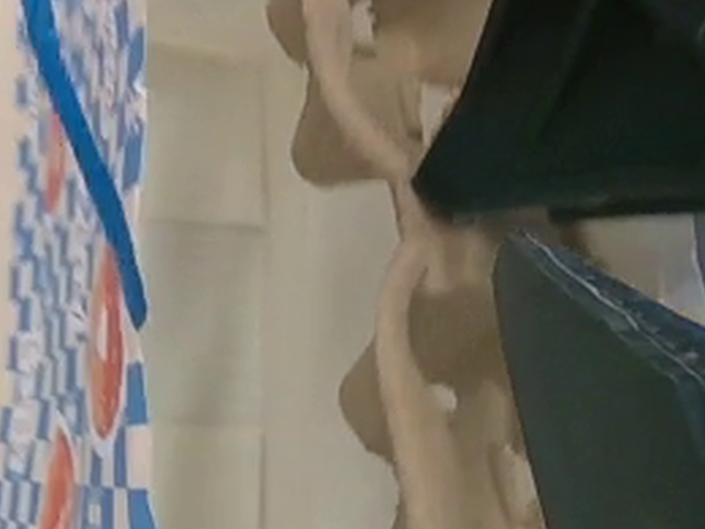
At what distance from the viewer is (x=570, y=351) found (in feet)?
0.41

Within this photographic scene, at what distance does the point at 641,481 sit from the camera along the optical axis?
0.10 metres

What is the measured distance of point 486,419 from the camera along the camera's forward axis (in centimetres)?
26.9

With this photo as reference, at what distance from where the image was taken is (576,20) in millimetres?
213

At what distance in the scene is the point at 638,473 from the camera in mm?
106

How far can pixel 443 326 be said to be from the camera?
10.29 inches

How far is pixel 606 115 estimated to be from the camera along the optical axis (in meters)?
0.21

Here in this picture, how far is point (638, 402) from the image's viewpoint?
0.345 ft

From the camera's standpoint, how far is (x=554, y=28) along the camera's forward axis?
0.730ft

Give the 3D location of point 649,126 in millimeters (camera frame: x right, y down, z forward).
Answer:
(56, -26, 206)

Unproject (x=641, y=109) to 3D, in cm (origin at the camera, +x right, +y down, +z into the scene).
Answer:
(5.4, -3.0, 20.7)
